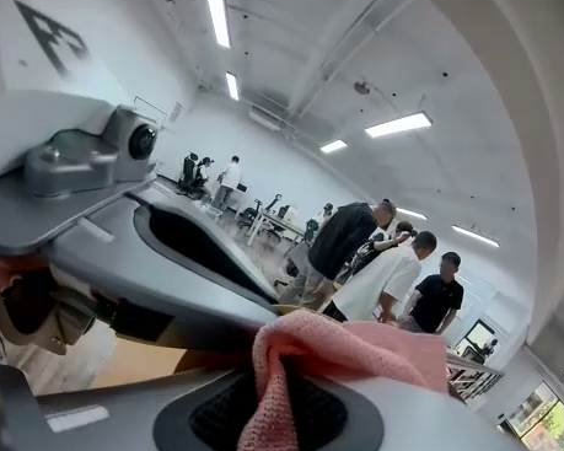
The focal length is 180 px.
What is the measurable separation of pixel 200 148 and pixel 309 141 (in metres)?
3.295

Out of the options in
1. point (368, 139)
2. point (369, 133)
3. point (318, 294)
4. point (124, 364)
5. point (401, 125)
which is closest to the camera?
point (124, 364)

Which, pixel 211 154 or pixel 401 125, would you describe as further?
pixel 211 154

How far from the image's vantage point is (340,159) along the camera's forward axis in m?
5.831

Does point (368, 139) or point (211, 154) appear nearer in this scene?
point (368, 139)

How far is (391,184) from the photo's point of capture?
6110mm

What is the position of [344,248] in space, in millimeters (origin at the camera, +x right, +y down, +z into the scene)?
(504, 178, 1450)

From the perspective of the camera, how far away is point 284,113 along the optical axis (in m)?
5.146

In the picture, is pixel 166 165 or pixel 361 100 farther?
pixel 166 165

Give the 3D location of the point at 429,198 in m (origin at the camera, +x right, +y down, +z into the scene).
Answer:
(4.745, -1.045, 5.266)

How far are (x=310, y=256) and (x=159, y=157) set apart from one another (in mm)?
5641

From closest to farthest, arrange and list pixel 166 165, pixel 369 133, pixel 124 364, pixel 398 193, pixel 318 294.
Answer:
pixel 124 364 < pixel 318 294 < pixel 369 133 < pixel 166 165 < pixel 398 193

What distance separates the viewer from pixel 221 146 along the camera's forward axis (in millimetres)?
5480

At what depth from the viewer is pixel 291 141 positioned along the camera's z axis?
5.654m

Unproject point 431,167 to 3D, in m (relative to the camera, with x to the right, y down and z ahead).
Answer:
(3.595, -1.529, 3.880)

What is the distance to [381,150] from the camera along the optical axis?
4.718 m

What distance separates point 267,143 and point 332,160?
2.075m

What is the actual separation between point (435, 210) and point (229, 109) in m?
7.102

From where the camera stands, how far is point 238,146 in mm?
5532

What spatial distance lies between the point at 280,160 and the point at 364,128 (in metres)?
2.525

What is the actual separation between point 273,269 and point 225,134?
440.1cm

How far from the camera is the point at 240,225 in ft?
16.676

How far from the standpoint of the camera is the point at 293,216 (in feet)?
17.618
